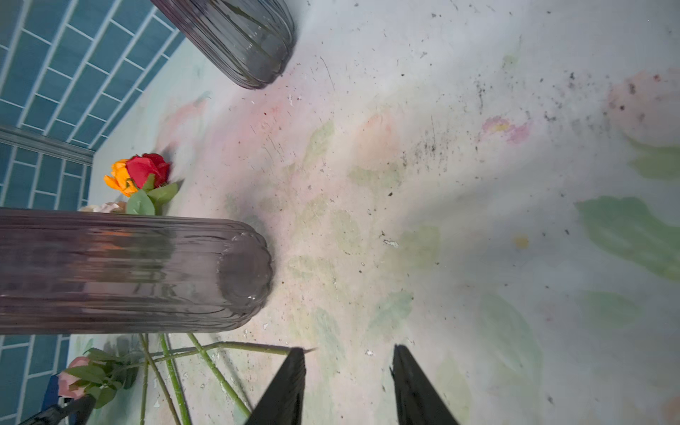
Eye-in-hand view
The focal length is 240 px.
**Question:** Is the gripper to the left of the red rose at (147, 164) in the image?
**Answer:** no

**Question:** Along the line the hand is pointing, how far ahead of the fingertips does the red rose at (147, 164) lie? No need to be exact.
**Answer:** ~31 centimeters

